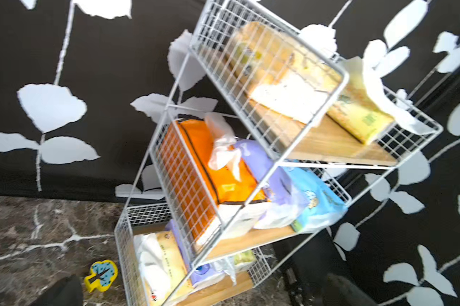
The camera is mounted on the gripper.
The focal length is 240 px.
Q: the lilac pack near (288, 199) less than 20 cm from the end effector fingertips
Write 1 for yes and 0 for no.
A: 0
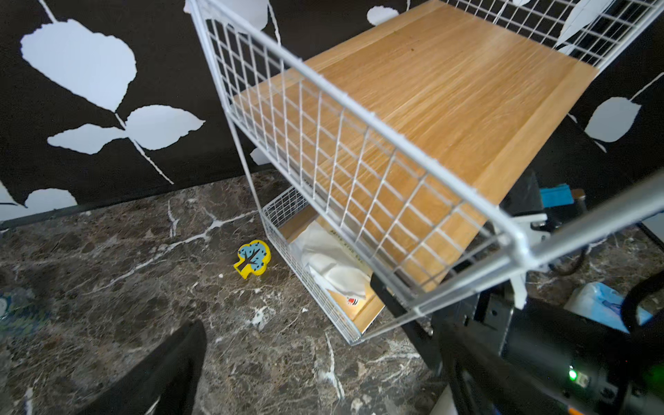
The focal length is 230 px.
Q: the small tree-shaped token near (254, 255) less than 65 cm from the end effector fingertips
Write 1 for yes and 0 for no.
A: 1
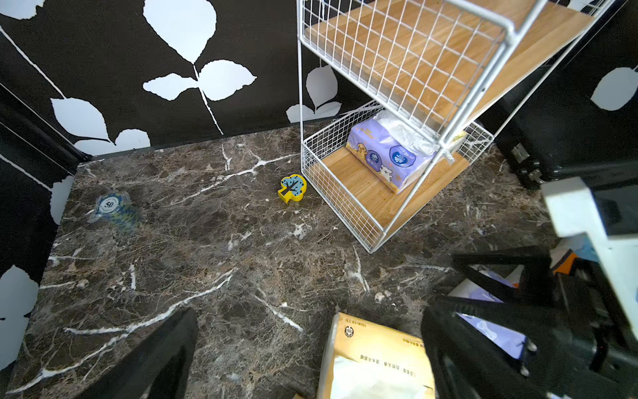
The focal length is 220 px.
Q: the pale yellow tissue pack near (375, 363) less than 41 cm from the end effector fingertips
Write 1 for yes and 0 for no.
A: 1
